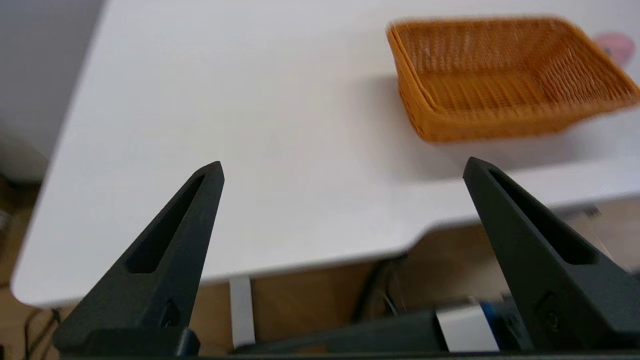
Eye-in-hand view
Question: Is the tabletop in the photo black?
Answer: No, the tabletop is white.

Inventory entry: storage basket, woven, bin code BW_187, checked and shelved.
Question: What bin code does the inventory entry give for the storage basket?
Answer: The bin code is BW_187.

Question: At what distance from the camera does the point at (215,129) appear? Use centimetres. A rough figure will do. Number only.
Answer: 43

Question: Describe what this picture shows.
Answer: A dark two-fingered gripper is held open over a white table with an empty orange-brown basket near its far right side and a pinkish object partly visible behind the basket.

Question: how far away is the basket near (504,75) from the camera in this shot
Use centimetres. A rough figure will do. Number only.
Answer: 52

